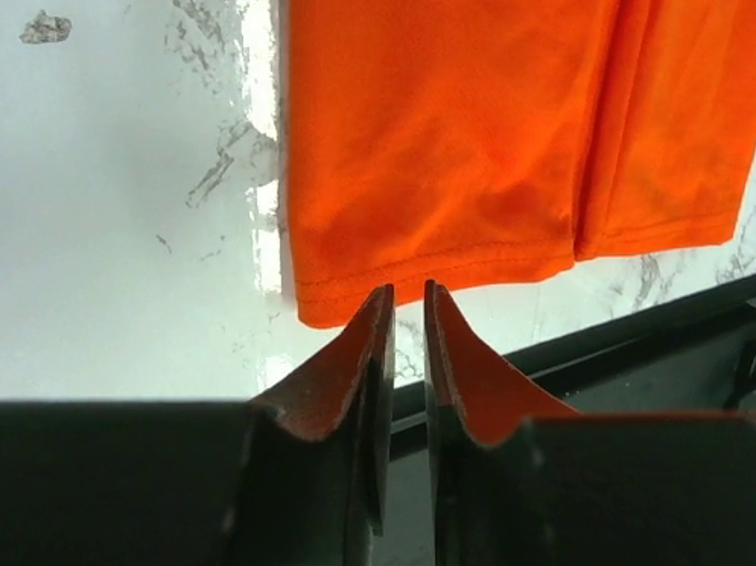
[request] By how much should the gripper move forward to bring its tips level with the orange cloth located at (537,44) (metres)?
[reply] 0.092 metres
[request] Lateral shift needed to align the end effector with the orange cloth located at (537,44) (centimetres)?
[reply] 4.3 centimetres right
